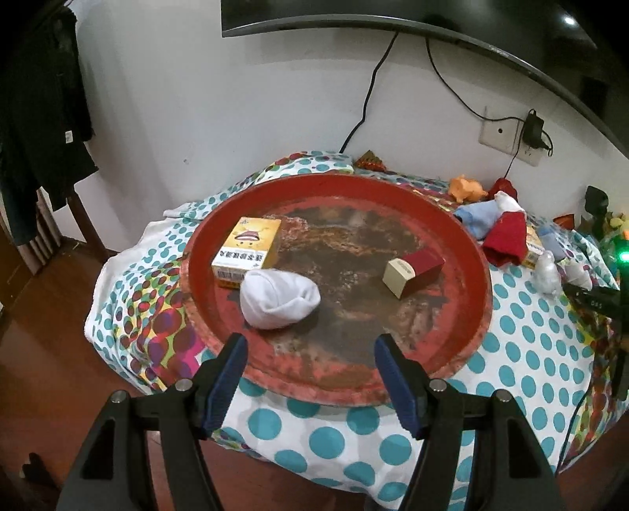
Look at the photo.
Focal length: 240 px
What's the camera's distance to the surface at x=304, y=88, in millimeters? approximately 392 millimeters
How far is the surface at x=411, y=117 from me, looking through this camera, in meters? approximately 0.379 meters
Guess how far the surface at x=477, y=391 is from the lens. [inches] approximately 6.0 inches
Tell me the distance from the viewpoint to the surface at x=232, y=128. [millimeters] approximately 490 millimeters
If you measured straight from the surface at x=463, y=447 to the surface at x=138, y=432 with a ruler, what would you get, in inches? approximately 8.1 inches
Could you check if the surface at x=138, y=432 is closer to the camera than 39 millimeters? nope
